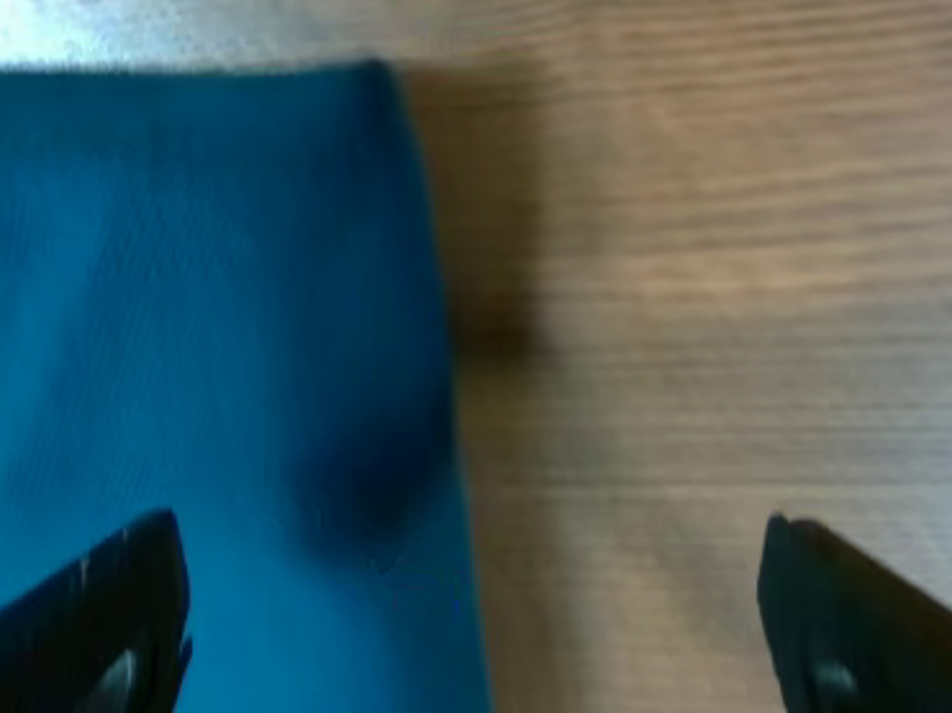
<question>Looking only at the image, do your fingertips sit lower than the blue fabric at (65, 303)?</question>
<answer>yes</answer>
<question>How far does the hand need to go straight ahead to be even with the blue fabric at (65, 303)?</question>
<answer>6 centimeters</answer>
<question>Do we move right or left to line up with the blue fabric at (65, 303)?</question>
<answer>left</answer>
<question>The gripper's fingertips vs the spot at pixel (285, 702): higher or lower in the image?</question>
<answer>higher</answer>
